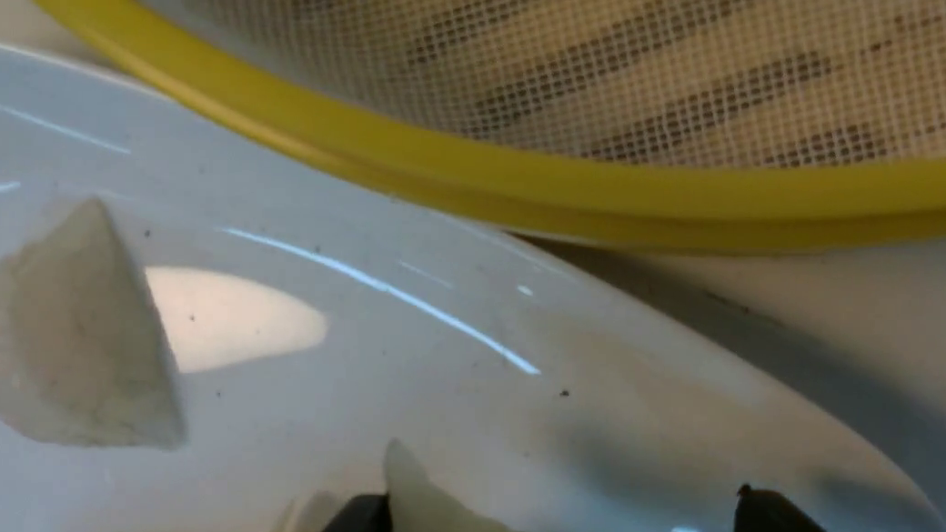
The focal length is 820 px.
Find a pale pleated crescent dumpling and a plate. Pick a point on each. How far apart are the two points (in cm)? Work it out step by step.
Pale pleated crescent dumpling: at (67, 344), depth ≈ 16.7 cm
Plate: at (375, 324), depth ≈ 16.1 cm
Difference across the image ≈ 6.3 cm
Depth difference = 16.7 - 16.1 = 0.6 cm
Straight-line distance = √(difference across the image² + depth difference²) = √(6.3² + 0.6²) = 6.3 cm
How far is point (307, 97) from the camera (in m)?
0.095
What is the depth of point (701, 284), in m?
0.158
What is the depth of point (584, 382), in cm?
15.3
